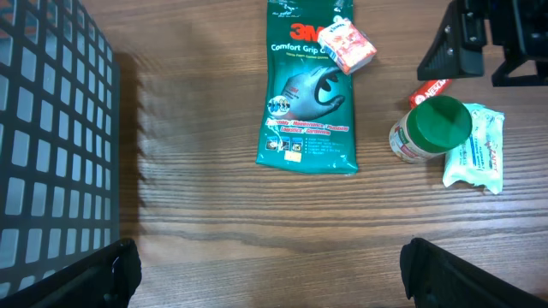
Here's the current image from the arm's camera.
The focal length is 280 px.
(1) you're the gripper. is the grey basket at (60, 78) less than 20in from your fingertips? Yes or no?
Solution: yes
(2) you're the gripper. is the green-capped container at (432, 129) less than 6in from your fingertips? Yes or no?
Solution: no
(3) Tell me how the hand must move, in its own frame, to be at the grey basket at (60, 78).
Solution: left 8.1in, up 0.9in, forward 7.8in
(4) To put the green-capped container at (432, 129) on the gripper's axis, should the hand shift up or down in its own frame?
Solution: down
